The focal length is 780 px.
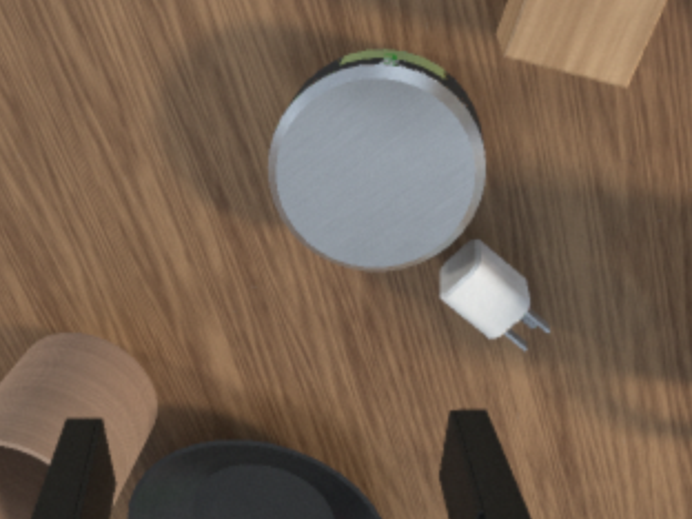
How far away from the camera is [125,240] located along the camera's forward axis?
1.223 ft

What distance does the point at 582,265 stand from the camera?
1.168ft

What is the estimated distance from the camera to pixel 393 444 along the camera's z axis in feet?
1.346

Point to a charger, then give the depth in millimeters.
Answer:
(489, 291), 330 millimeters

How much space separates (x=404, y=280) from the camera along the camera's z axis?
36.8cm

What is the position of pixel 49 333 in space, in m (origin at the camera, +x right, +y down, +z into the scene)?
(-0.159, 0.040, 0.402)

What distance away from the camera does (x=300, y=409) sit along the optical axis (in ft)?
1.334

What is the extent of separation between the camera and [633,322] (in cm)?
36.6

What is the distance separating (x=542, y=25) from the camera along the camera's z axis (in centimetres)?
27.4

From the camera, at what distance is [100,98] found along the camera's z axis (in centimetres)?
34.3

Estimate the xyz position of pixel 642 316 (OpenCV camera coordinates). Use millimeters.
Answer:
(131, 26, 364)

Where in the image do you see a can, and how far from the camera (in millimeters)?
(378, 160), 307 millimeters
